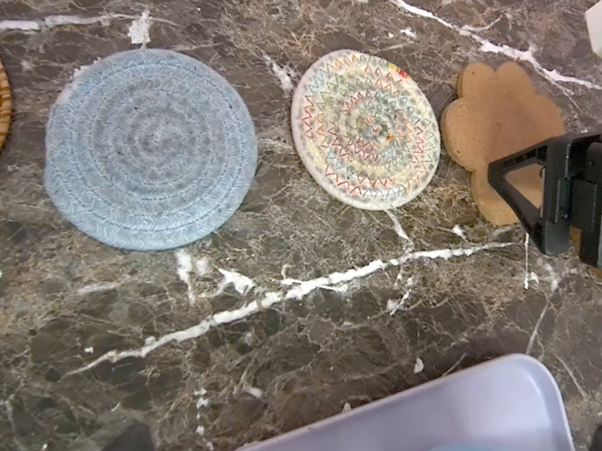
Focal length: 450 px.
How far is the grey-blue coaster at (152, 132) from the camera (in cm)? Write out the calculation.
True size: about 10.6 cm
Opposite edges: (147, 249), (155, 49)
Size in the image = sqrt((155 - 147)^2 + (249 - 49)^2) = 200 px
Depth = focal length * true size / size in the image = 450 * 10.6 / 200 = 23.9 cm
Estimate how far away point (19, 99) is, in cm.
22.8
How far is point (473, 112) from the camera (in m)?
0.336
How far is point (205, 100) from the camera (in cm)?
25.9
